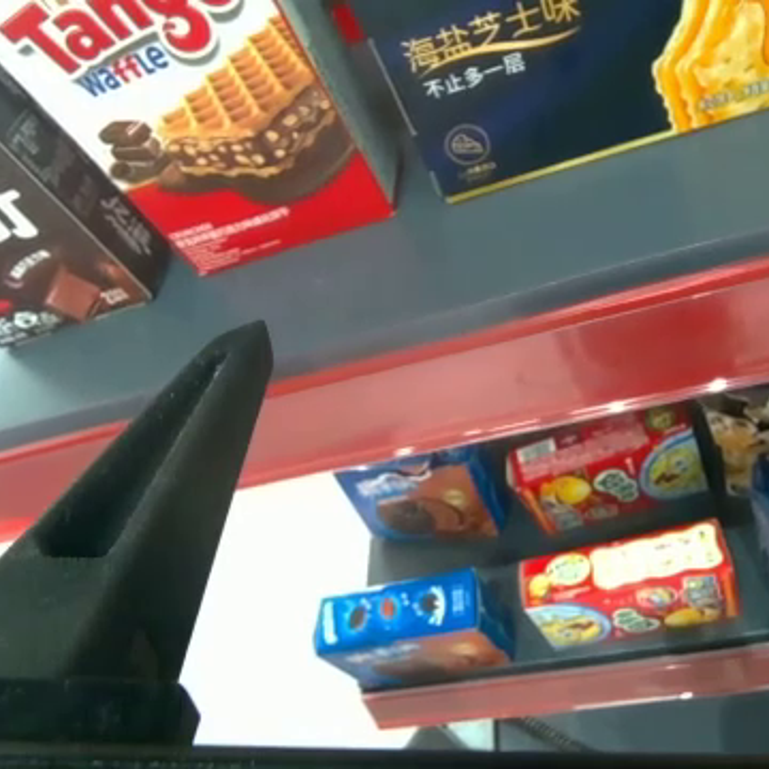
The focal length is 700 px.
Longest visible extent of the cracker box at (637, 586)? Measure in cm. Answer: 14.4
